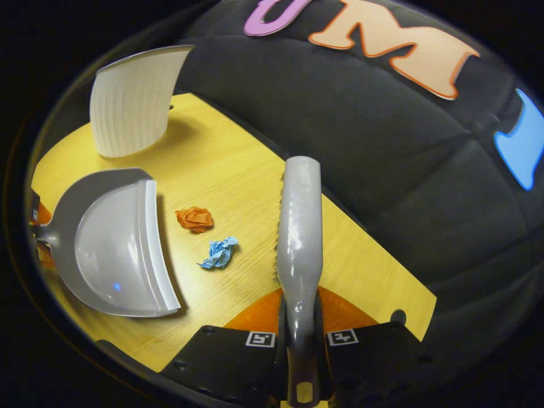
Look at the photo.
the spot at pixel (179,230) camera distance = 21.8 centimetres.
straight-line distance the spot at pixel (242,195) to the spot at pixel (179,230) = 10.8 centimetres.
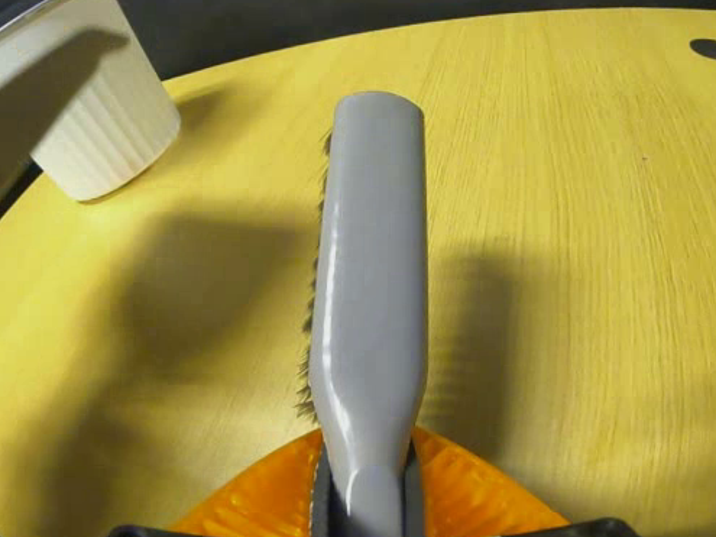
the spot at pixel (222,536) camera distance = 8.4 centimetres.
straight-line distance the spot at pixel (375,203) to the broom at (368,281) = 2.7 centimetres.
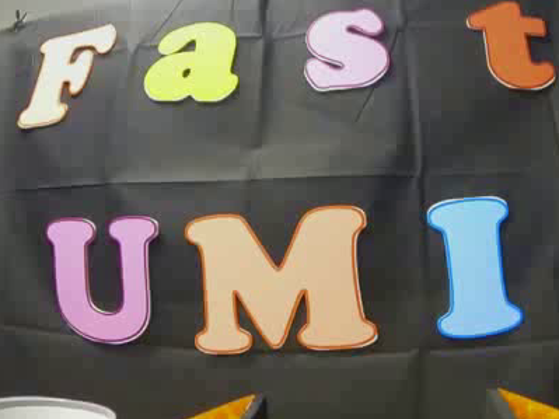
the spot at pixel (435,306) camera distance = 69.7 centimetres.
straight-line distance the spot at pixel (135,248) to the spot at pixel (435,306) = 52.6 centimetres.
